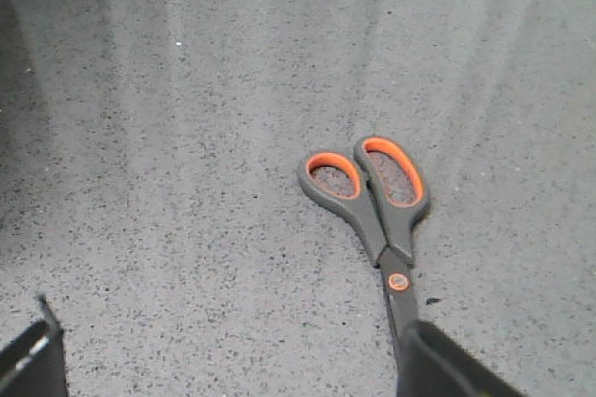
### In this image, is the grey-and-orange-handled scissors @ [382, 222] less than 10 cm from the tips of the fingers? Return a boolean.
false

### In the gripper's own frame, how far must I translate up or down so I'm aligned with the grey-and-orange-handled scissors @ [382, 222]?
6.9 cm down

